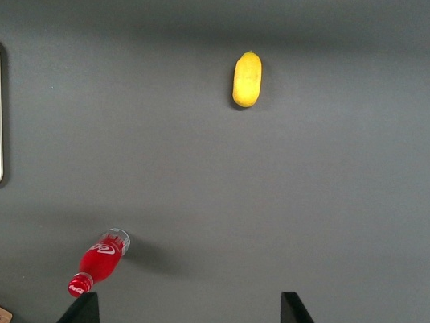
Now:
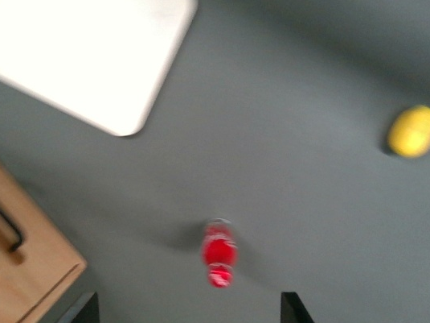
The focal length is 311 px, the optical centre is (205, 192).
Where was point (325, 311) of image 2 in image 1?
[254, 279]
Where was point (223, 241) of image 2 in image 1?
[96, 250]
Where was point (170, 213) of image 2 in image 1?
[67, 239]
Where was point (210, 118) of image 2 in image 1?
[62, 141]
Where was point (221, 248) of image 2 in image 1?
[92, 258]
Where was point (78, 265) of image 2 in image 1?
[0, 319]
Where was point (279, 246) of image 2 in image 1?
[180, 234]
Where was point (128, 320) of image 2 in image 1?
out of view
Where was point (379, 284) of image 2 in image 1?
[294, 234]
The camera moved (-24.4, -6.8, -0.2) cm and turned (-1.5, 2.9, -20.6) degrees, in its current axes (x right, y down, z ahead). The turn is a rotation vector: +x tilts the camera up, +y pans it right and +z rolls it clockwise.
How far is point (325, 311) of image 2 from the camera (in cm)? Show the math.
Match in image 1: (254, 279)
Lens distortion: small
With the camera's turn undone = (254, 279) rotated by (1.5, -2.9, 20.6) degrees = (206, 279)
Shift in x = 206 - 325 = -119 px
Pixels from centre = 206 - 205 = 1 px
Depth = (focal length * move right - pixels from centre * move ahead) / shift = (311 * (-24.4) - 1 * (-0.2)) / (-119) = (-7588.4 - (-0.2)) / (-119) = -7588.2 / (-119) = 63.8 cm
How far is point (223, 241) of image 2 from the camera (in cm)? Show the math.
Match in image 1: (96, 250)
Lens distortion: small
With the camera's turn undone = (96, 250) rotated by (1.5, -2.9, 20.6) degrees = (66, 197)
Shift in x = 66 - 223 = -157 px
Pixels from centre = 66 - 205 = -139 px
Depth = (focal length * move right - pixels from centre * move ahead) / shift = (311 * (-24.4) - (-139) * (-0.2)) / (-157) = (-7588.4 - 27.8) / (-157) = -7616.2 / (-157) = 48.5 cm
